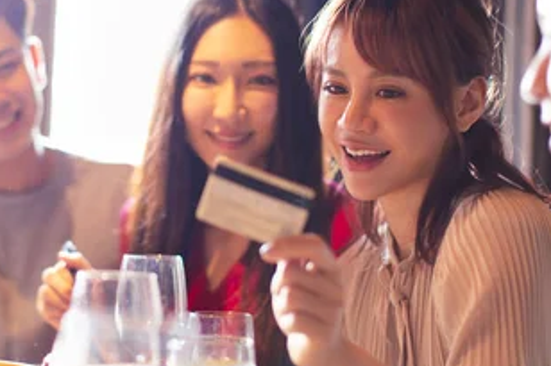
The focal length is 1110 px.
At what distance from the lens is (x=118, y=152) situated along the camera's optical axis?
3.70m

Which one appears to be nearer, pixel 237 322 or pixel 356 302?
pixel 237 322

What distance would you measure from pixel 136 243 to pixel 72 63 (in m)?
1.35

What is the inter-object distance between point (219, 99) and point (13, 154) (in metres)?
0.61

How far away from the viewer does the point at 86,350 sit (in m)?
1.11

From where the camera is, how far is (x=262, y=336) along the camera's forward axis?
6.91ft

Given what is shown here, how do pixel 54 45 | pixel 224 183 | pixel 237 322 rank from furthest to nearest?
pixel 54 45 → pixel 237 322 → pixel 224 183

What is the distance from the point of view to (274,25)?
2.29 m

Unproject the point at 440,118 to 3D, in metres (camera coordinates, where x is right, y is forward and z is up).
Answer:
(0.25, 1.68, 0.10)

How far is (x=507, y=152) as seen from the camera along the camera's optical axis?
1.85 meters

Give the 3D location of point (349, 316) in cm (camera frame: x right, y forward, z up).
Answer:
(12, 183, -22)

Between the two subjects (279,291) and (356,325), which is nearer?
(279,291)

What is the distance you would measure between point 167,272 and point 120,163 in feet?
4.11

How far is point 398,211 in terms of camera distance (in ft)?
5.74

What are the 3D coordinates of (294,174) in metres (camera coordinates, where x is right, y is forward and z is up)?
(0.04, 2.29, 0.02)

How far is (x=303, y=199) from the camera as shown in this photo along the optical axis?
3.45ft

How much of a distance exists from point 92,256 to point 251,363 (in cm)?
142

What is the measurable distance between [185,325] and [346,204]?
967mm

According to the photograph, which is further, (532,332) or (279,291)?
(532,332)

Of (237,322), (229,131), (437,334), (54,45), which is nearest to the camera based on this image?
(237,322)

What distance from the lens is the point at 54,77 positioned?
354cm

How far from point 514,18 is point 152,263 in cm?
235

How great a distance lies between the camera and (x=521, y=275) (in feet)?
4.95
